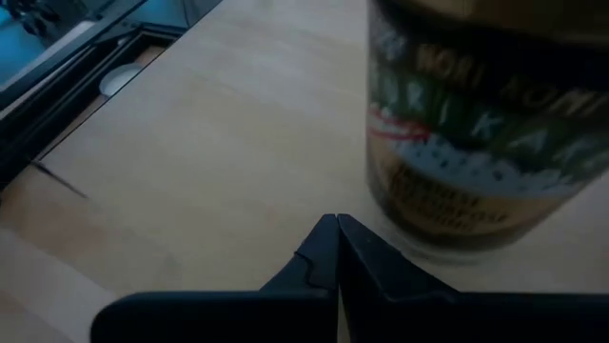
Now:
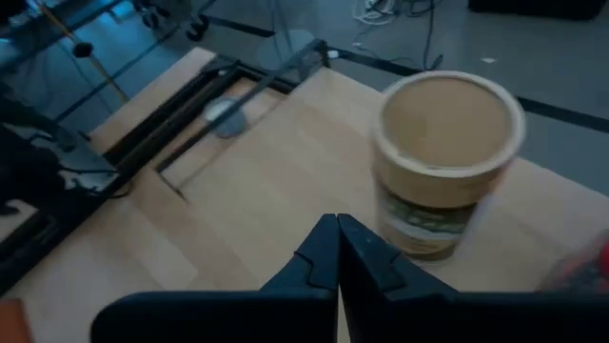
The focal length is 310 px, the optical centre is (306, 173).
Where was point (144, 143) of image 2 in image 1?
[16, 142]
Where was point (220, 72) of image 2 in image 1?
[118, 42]
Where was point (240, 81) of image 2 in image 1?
[148, 51]
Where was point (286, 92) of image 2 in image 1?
hidden
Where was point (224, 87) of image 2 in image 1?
[125, 58]
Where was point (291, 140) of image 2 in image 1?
[224, 63]
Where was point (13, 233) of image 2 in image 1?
out of view
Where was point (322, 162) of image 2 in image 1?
[277, 81]
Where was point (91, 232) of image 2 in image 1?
out of view
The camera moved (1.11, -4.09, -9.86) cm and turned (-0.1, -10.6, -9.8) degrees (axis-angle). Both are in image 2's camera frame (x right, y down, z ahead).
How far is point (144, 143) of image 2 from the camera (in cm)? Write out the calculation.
Same point in image 1: (16, 142)
Lens distortion: small
Corrected for the turn = (16, 142) rotated by (0.1, 10.6, 9.8) degrees = (116, 108)
Disparity in y = 108 − 143 = -35 px
Pixels from centre = 108 − 173 = -65 px
Depth = (focal length × move down − pixels from centre × move ahead) / disparity = (310 × (-4.09) − (-65) × (-9.86)) / (-35) = (-1267.9 − 640.9) / (-35) = -1908.8 / (-35) = 54.5 cm
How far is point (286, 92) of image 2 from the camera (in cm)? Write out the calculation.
Same point in image 1: hidden, so can't triangulate
Estimated depth ≈ 54.3 cm
